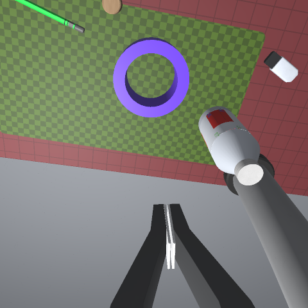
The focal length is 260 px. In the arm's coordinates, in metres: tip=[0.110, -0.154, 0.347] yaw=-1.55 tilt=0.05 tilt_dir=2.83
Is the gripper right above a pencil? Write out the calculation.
Pencil: at (52, 15)
Going straight down, the gripper lands at: (152, 78)
Offset right in the picture ≈ -0.141 m
Offset up in the picture ≈ 0.092 m
Picture right, in the arm's axes = (cos(yaw), sin(yaw)) = (cos(-1.55), sin(-1.55)) = (0.021, -1.000)
Picture up, in the arm's axes = (-sin(yaw), cos(yaw)) = (1.000, 0.021)
Move = offset right × picture right + offset up × picture up = -0.141 × (0.021, -1.000) + 0.092 × (1.000, 0.021) = (0.089, 0.143) m
Target = tip + move = (0.110, -0.154) + (0.089, 0.143) = (0.199, -0.011) m
Length of the move = √(0.089² + 0.143²) = 0.168 m
Lined up (within 0.02 m)? 0.168 ≥ 0.02, so no
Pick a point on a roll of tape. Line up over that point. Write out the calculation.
Roll of tape: at (158, 102)
Going straight down, the gripper lands at: (152, 78)
Offset right in the picture ≈ 0.009 m
Offset up in the picture ≈ -0.030 m
Picture right, in the arm's axes = (cos(yaw), sin(yaw)) = (cos(-1.55), sin(-1.55)) = (0.021, -1.000)
Picture up, in the arm's axes = (-sin(yaw), cos(yaw)) = (1.000, 0.021)
Move = offset right × picture right + offset up × picture up = 0.009 × (0.021, -1.000) + (-0.030) × (1.000, 0.021) = (-0.030, -0.010) m
Target = tip + move = (0.110, -0.154) + (-0.030, -0.010) = (0.080, -0.164) m
Length of the move = √((-0.030)² + (-0.010)²) = 0.032 m
Lined up before moving (within 0.02 m)? 0.032 ≥ 0.02, so no
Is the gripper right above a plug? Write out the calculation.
Plug: at (281, 66)
Going straight down, the gripper lands at: (152, 78)
Offset right in the picture ≈ 0.200 m
Offset up in the picture ≈ 0.015 m
Picture right, in the arm's axes = (cos(yaw), sin(yaw)) = (cos(-1.55), sin(-1.55)) = (0.021, -1.000)
Picture up, in the arm's axes = (-sin(yaw), cos(yaw)) = (1.000, 0.021)
Move = offset right × picture right + offset up × picture up = 0.200 × (0.021, -1.000) + 0.015 × (1.000, 0.021) = (0.019, -0.200) m
Target = tip + move = (0.110, -0.154) + (0.019, -0.200) = (0.129, -0.354) m
Length of the move = √(0.019² + (-0.200)²) = 0.201 m
Lined up (within 0.02 m)? 0.201 ≥ 0.02, so no
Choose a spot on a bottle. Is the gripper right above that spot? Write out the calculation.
Bottle: at (231, 145)
Going straight down, the gripper lands at: (152, 78)
Offset right in the picture ≈ 0.098 m
Offset up in the picture ≈ -0.059 m
Picture right, in the arm's axes = (cos(yaw), sin(yaw)) = (cos(-1.55), sin(-1.55)) = (0.021, -1.000)
Picture up, in the arm's axes = (-sin(yaw), cos(yaw)) = (1.000, 0.021)
Move = offset right × picture right + offset up × picture up = 0.098 × (0.021, -1.000) + (-0.059) × (1.000, 0.021) = (-0.057, -0.099) m
Target = tip + move = (0.110, -0.154) + (-0.057, -0.099) = (0.053, -0.253) m
Length of the move = √((-0.057)² + (-0.099)²) = 0.114 m
Lined up (within 0.02 m)? 0.114 ≥ 0.02, so no
